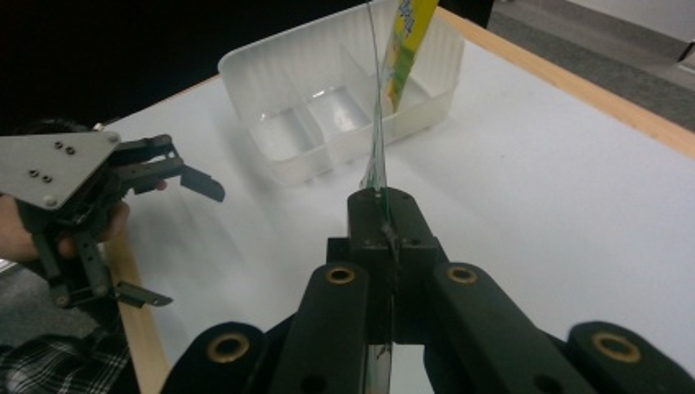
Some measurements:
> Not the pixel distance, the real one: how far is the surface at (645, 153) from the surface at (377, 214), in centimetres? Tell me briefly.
A string stretched from the surface at (645, 153) to the surface at (377, 214) would measure 39.1 cm.
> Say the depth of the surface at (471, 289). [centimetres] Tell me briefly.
In this image, the depth of the surface at (471, 289) is roughly 6.7 cm.
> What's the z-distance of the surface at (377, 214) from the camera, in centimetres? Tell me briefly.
The estimated depth of the surface at (377, 214) from the camera is 10.2 cm.
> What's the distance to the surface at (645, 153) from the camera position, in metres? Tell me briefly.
The camera sees the surface at (645, 153) at a depth of 0.357 m.
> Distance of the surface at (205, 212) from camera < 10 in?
no
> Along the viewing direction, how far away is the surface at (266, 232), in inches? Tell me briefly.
The surface at (266, 232) has a depth from the camera of 14.0 in.
